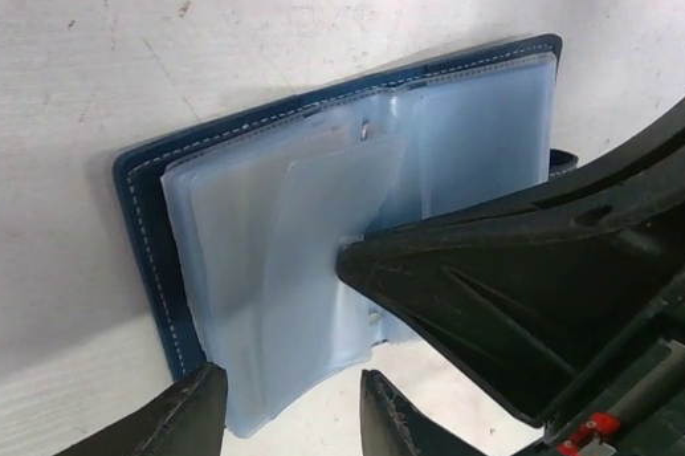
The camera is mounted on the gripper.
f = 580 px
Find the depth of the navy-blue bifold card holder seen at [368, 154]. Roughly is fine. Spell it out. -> seventeen centimetres
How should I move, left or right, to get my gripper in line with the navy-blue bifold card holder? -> right
